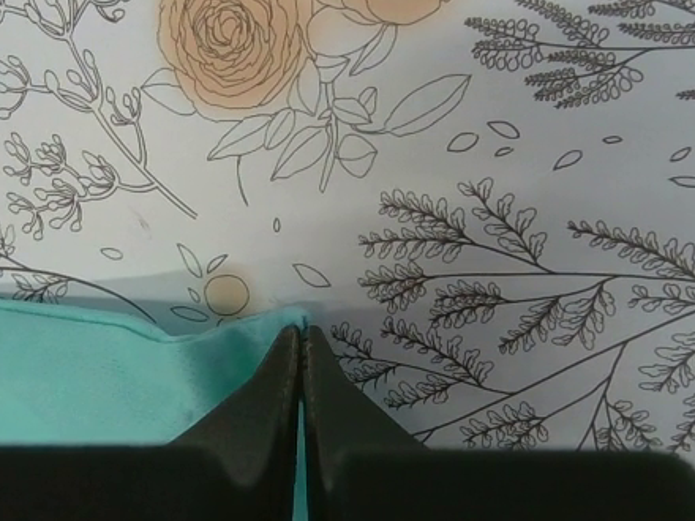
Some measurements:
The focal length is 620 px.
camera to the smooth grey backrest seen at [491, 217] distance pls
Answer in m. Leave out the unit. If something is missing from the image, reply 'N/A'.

N/A

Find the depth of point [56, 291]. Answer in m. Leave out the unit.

0.173

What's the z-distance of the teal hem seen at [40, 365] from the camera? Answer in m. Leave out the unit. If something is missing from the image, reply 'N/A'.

0.176

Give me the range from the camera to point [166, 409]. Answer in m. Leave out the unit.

0.167

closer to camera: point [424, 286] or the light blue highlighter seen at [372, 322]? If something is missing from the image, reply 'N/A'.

N/A

